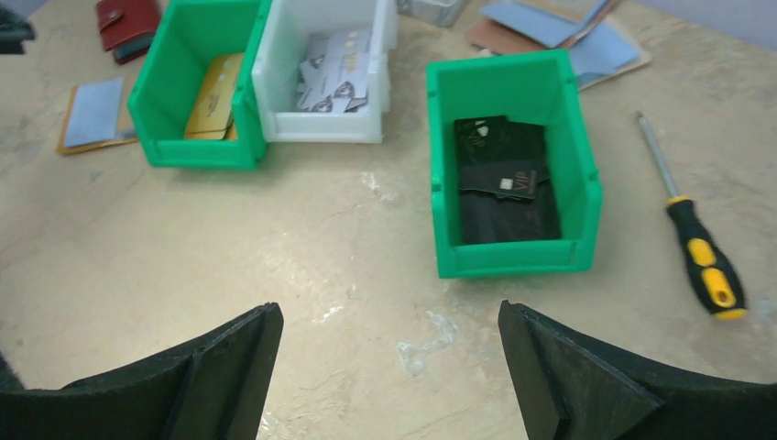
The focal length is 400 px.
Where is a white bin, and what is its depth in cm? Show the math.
Position in the image: (322, 128)
Edge pixels: (253, 71), (388, 71)
Apparent size = 388 − 253 = 135 px
Physical size ≈ 12.5 cm
Distance = focal length × physical size ÷ apparent size = 400 × 12.5 ÷ 135 = 37.0 cm
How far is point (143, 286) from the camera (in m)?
0.393
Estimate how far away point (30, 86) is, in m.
0.529
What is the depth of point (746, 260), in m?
0.325
